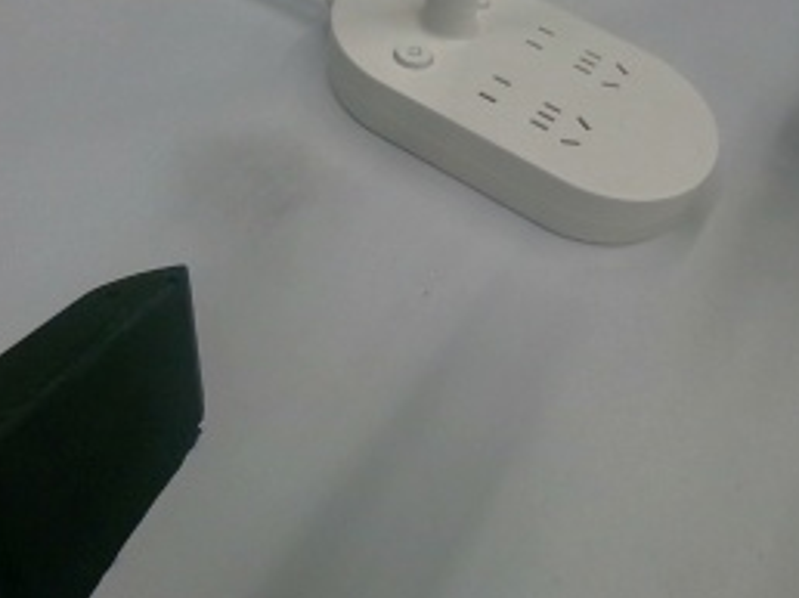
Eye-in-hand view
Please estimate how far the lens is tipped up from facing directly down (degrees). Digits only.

30

